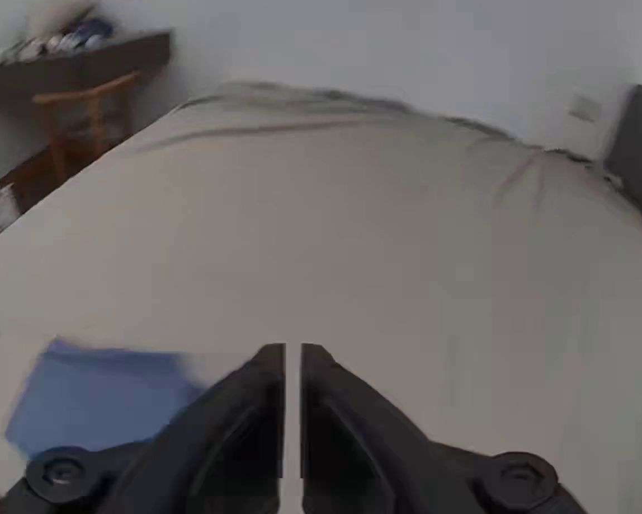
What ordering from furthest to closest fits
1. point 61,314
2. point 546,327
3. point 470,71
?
point 470,71
point 546,327
point 61,314

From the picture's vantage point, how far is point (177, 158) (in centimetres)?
70.6

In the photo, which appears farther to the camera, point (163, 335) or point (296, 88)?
point (296, 88)

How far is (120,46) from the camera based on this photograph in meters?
0.877

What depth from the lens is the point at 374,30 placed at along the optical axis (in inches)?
41.07

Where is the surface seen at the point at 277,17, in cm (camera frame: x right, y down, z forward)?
(-16.3, -97.4, 103.9)

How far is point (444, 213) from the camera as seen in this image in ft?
2.287

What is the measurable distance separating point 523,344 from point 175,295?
0.551 metres

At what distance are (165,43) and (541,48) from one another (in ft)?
5.623

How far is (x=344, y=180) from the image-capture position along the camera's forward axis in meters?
0.734

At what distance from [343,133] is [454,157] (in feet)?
1.249

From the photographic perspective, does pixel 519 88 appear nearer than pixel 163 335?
No

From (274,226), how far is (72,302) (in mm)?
371

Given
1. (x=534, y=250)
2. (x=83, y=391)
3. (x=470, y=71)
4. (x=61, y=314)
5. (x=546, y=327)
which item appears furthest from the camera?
(x=470, y=71)

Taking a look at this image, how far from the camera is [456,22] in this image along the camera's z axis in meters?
0.966

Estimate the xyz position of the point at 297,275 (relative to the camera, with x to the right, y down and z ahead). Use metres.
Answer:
(-0.037, 0.029, 0.501)

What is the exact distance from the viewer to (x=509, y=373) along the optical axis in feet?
1.343

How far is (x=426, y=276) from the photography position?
0.538 m

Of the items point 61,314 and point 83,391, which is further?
point 61,314

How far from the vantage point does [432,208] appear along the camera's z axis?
27.57 inches

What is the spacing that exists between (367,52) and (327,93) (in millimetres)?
250

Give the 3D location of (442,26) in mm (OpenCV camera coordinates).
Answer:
(513, -896, 990)

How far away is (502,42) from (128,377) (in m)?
1.571
